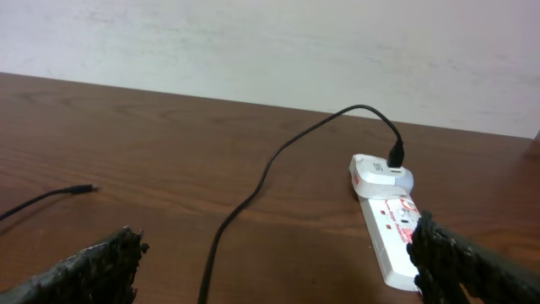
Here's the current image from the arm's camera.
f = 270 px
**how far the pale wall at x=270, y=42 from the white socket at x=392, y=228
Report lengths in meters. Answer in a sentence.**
The estimated distance from the white socket at x=392, y=228 to the pale wall at x=270, y=42 is 0.416 m.

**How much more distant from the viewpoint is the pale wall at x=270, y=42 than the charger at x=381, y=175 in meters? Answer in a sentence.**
From the camera, the pale wall at x=270, y=42 is more distant than the charger at x=381, y=175 by 0.224 m.

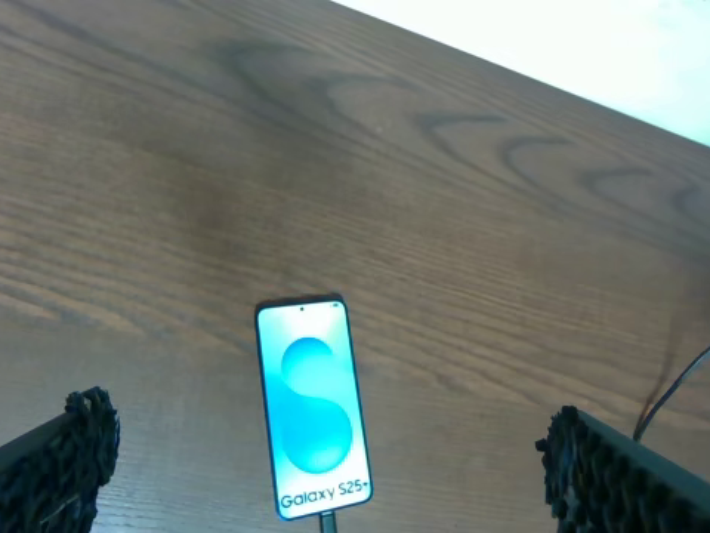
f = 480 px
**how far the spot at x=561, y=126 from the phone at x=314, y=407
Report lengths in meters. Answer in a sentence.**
The estimated distance from the phone at x=314, y=407 to the spot at x=561, y=126 is 0.408 m.

